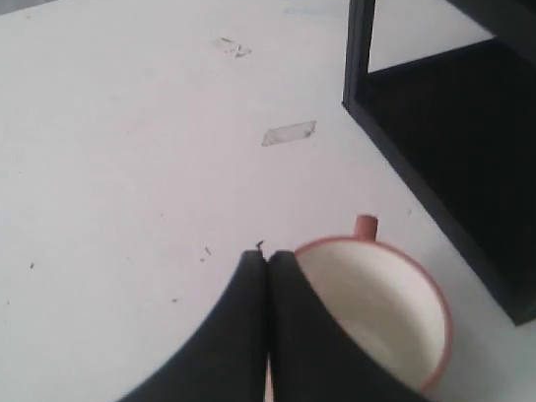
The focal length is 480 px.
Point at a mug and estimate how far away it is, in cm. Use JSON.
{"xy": [377, 292], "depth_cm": 24.7}
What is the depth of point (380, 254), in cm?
23.0
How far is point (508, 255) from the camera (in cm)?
30.7
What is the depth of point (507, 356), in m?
0.27
